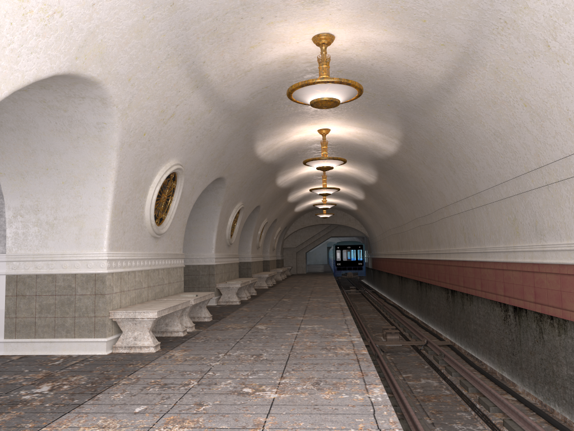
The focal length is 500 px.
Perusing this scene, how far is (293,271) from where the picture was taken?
31985 millimetres

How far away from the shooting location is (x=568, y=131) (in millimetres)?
5339

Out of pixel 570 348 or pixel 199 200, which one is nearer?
pixel 570 348

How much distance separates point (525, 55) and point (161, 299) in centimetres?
593

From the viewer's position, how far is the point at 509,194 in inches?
295

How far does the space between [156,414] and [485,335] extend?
7.61m

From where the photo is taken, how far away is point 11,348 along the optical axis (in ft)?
19.9

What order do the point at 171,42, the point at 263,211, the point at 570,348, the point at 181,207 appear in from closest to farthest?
the point at 171,42 < the point at 570,348 < the point at 181,207 < the point at 263,211

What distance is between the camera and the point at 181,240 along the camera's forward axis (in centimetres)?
921

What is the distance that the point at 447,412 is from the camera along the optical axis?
7.12 meters

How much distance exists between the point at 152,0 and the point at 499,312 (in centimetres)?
744

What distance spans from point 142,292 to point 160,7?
13.4 ft

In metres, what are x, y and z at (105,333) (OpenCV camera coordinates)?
(-2.19, 1.42, 6.00)

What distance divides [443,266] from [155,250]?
7.47 meters

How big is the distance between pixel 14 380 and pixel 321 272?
30037mm

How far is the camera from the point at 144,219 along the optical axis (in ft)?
23.8

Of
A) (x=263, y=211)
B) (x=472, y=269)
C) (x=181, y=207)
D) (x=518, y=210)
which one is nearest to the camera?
(x=518, y=210)

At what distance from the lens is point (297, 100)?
6766mm

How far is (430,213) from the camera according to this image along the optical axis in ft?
42.0

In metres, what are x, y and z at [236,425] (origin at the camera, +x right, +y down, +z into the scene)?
(-0.34, 1.42, 3.36)

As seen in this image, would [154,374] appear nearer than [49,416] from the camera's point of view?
No

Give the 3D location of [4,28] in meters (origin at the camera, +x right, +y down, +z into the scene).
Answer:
(-1.98, -1.31, 3.49)

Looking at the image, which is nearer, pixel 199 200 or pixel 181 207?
pixel 181 207
